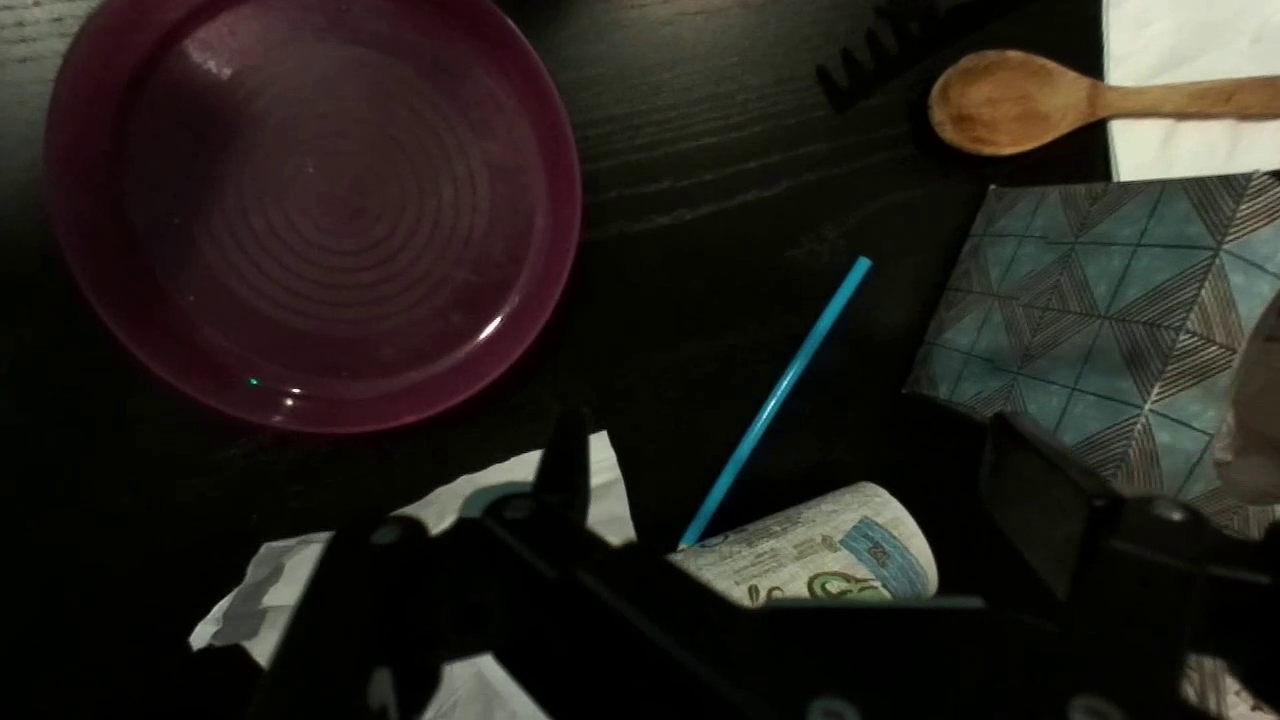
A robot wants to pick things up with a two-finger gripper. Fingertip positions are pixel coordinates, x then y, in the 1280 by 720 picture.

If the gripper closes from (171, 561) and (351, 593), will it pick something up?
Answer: Yes

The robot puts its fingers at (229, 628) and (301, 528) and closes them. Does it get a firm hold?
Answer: No

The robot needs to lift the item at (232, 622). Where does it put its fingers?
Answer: [[210, 560], [314, 604]]

